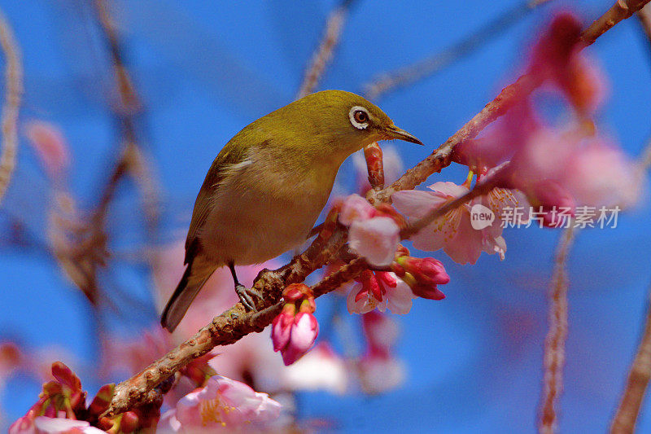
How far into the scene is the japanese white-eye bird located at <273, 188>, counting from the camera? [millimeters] The japanese white-eye bird located at <273, 188> sits about 297 mm away.
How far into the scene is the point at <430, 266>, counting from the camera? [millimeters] The point at <430, 266> sits about 211 mm away.
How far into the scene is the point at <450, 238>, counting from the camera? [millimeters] The point at <450, 238> sits about 222 mm away.
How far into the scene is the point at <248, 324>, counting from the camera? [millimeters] The point at <248, 324> sits about 215 mm away.
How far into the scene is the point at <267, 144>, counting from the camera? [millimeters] The point at <267, 144> sits about 313 mm away.
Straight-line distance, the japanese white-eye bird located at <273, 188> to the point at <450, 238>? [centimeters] 9.1 cm
